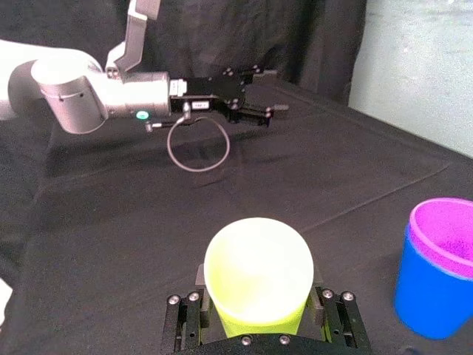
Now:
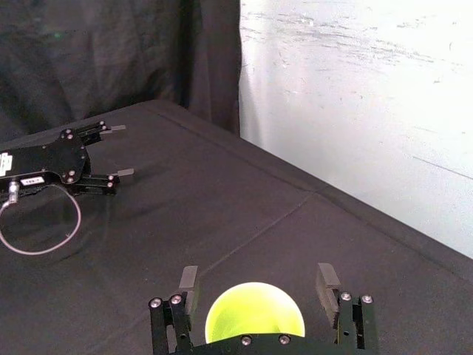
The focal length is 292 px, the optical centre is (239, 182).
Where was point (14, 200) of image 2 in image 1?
[188, 117]
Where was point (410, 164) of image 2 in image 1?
out of view
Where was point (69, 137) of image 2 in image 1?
[230, 74]
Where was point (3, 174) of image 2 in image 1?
[180, 95]
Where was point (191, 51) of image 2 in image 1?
[310, 31]
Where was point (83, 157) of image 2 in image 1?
[243, 90]
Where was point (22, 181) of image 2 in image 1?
[193, 104]
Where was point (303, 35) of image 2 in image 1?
[437, 14]
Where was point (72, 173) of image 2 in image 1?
[236, 101]
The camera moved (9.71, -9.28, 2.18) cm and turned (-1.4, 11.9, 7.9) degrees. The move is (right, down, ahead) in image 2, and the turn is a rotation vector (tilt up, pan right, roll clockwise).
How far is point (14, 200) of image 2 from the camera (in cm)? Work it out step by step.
Same point in image 1: (188, 117)
Lens distortion: small
Corrected for the turn = (188, 117) rotated by (1.4, -11.9, -7.9) degrees = (112, 118)
Shift in x = 112 - 14 = 98 px
Pixels from centre = 112 - 239 = -127 px
Depth = (focal length * move right - pixels from centre * move ahead) / shift = (292 * 9.71 - (-127) * 2.18) / 98 = (2835.32 - (-276.86)) / 98 = 3112.18 / 98 = 31.8 cm
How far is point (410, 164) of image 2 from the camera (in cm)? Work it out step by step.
Same point in image 1: out of view, so can't triangulate
Estimated depth ≈ 61.3 cm
